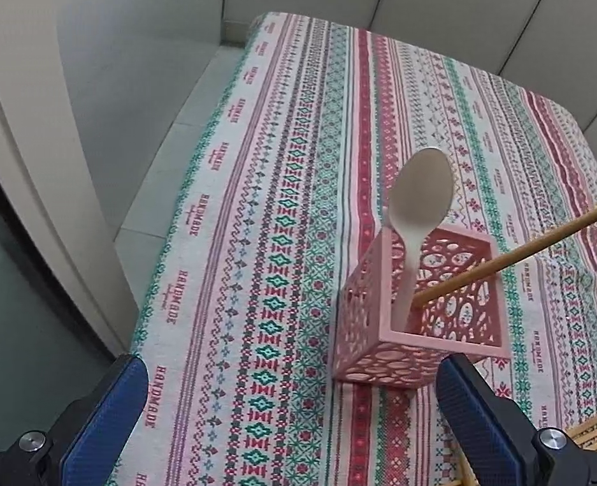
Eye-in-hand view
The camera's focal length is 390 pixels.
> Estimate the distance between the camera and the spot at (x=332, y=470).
Around 22.3 cm
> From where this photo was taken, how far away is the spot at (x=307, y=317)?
Around 27.9 cm
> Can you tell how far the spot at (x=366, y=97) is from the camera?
Around 45.1 cm
